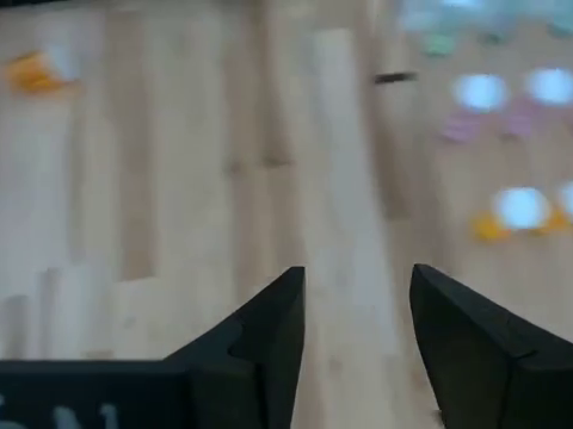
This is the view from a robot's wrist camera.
Next: the spot at [55, 111] or the spot at [322, 371], which is closer to the camera? The spot at [322, 371]
Quick one: the spot at [476, 318] nearer the lens than the spot at [319, 355]? Yep
What's the distance from my viewpoint to the spot at [419, 249]? Roughly is fine. 43 centimeters
Along the viewing direction, how far away is the spot at [39, 51]? Roughly is fine. 55 centimeters
What's the camera's distance to the spot at [438, 358]? Roughly is fine. 8 centimeters
